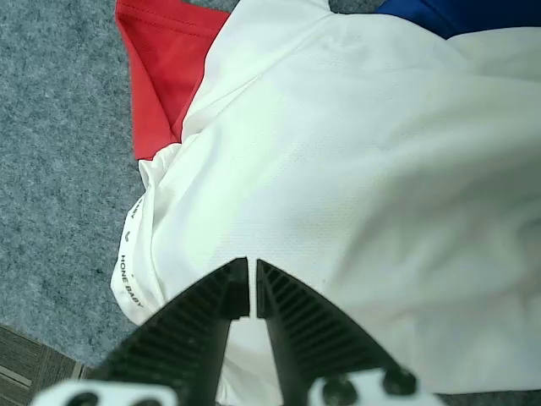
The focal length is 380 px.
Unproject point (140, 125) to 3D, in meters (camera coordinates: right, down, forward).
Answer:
(-0.078, -0.048, 0.232)

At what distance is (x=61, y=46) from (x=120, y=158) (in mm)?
80

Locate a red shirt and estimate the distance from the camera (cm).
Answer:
(161, 68), 23.1 cm

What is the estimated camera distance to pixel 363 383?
7.6 centimetres

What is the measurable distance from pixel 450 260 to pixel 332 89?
87 mm

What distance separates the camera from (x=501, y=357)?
0.180m

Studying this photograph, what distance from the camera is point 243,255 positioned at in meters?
0.153

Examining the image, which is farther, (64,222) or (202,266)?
(64,222)

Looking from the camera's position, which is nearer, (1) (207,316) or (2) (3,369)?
(1) (207,316)

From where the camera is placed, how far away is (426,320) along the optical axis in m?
0.163

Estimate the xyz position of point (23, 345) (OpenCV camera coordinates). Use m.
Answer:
(-0.753, 0.433, 1.169)

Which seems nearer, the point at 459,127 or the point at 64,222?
the point at 459,127

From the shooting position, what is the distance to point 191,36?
0.227 metres

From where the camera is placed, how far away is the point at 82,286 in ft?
0.909

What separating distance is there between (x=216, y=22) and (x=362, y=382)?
0.210 metres

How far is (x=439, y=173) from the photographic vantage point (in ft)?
0.484

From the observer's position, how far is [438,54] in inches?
6.27

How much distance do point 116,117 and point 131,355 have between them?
20.0 cm
